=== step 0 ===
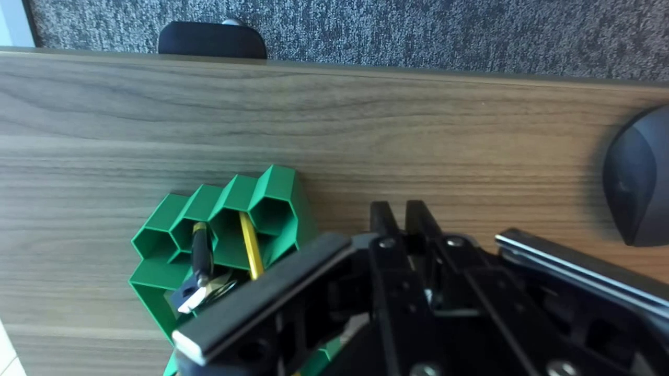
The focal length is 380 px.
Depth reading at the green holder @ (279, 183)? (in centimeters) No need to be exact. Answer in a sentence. The green holder @ (279, 183) is at a depth of 23 cm.
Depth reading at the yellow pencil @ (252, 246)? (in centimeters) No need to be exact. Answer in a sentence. Along the camera's viewing axis, the yellow pencil @ (252, 246) is 21 cm out.
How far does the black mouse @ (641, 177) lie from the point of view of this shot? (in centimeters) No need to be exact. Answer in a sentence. Looking through the camera, the black mouse @ (641, 177) is about 23 cm away.
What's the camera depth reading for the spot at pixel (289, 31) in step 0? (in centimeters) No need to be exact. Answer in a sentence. The spot at pixel (289, 31) in step 0 has a depth from the camera of 89 cm.
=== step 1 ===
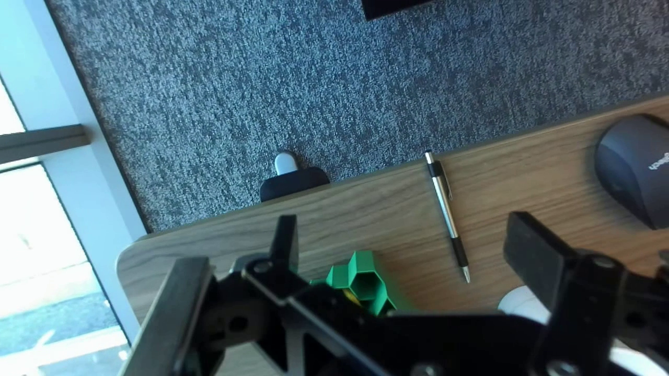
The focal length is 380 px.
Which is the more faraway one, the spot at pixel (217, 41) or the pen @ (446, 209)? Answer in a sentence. Seen from the camera, of the spot at pixel (217, 41) and the pen @ (446, 209) the further one is the spot at pixel (217, 41).
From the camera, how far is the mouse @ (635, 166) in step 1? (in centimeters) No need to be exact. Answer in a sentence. The mouse @ (635, 166) in step 1 appears at a camera distance of 29 cm.
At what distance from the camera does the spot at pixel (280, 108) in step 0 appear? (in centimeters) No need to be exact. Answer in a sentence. The spot at pixel (280, 108) in step 0 sits 23 cm from the camera.
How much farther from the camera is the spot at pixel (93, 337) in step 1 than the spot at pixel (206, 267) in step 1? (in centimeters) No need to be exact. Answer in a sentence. Relative to the camera, the spot at pixel (93, 337) in step 1 is deeper than the spot at pixel (206, 267) in step 1 by 114 cm.
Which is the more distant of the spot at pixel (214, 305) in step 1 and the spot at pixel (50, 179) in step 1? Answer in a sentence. Of the spot at pixel (214, 305) in step 1 and the spot at pixel (50, 179) in step 1, the more remote from the camera is the spot at pixel (50, 179) in step 1.
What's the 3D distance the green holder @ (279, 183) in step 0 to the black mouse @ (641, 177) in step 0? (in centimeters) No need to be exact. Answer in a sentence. The direct distance between the green holder @ (279, 183) in step 0 and the black mouse @ (641, 177) in step 0 works out to 21 cm.
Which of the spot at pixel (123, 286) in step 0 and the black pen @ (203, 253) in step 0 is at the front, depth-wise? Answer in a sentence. When the spot at pixel (123, 286) in step 0 and the black pen @ (203, 253) in step 0 are compared by distance to the camera, the closer is the black pen @ (203, 253) in step 0.
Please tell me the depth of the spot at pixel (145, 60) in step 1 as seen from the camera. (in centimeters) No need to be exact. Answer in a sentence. Looking through the camera, the spot at pixel (145, 60) in step 1 is about 101 cm away.
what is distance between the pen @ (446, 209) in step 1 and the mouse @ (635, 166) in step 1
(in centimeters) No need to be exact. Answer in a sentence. As the crow flies, the pen @ (446, 209) in step 1 to the mouse @ (635, 166) in step 1 is 14 cm.
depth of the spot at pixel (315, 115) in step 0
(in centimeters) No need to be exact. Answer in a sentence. The distance from the camera to the spot at pixel (315, 115) in step 0 is 23 cm.
